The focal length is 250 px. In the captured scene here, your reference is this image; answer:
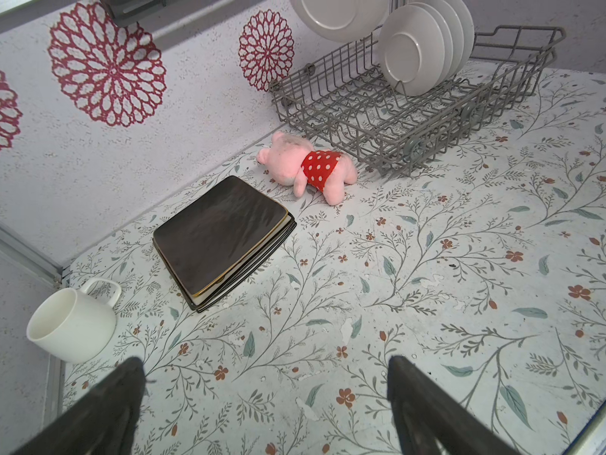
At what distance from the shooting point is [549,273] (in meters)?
0.35

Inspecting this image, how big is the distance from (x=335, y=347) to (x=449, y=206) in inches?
11.18

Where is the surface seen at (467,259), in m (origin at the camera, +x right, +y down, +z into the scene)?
(0.219, 0.041, 0.380)

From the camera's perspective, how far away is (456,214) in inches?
17.02

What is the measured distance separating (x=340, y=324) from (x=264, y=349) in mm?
108

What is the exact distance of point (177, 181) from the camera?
67.0cm

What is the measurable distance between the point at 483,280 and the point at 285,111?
63.5 cm

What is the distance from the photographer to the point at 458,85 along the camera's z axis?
2.166 ft

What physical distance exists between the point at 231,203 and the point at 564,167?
0.54 meters

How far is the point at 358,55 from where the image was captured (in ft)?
2.69

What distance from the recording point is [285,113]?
2.528ft

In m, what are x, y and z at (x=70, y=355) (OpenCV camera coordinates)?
(-0.363, 0.187, 0.350)

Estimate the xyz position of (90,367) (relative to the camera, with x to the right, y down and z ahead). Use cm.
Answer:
(-34.5, 21.3, 36.9)

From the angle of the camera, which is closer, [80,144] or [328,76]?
[80,144]

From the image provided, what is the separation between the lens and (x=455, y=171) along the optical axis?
49.1 cm

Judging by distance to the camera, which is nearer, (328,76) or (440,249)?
(440,249)

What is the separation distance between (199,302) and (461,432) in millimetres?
354

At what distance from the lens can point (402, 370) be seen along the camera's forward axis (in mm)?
87

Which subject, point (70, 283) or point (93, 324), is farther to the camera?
point (70, 283)

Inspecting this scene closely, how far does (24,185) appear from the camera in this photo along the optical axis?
18.27 inches

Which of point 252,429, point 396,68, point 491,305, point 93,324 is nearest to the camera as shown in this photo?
point 252,429

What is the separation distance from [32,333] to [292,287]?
1.283 ft

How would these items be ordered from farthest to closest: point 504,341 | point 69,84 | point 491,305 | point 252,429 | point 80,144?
1. point 80,144
2. point 69,84
3. point 491,305
4. point 504,341
5. point 252,429
